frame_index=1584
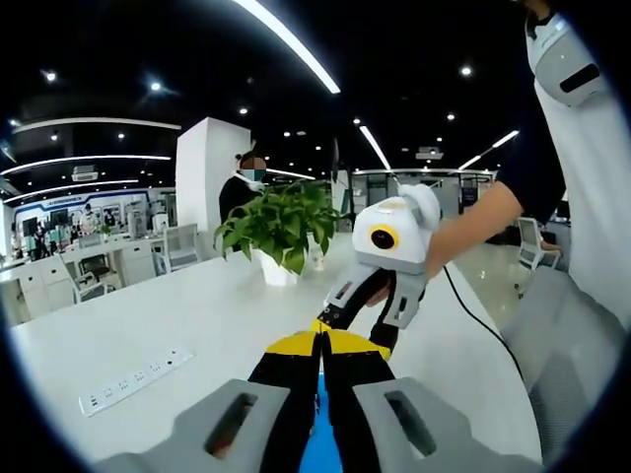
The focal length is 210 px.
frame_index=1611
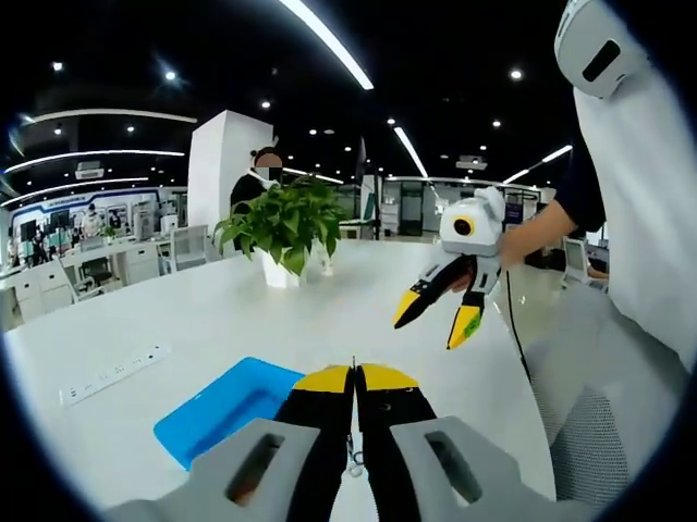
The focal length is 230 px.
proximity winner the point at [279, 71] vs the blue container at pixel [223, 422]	blue container at pixel [223, 422]
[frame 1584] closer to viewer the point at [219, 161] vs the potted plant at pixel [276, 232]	potted plant at pixel [276, 232]
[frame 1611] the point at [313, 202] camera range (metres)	0.63
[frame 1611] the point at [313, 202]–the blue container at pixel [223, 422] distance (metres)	0.57
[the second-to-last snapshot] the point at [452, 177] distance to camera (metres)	5.07
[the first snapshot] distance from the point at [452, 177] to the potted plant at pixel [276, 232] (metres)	6.27
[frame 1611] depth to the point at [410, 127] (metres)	3.77
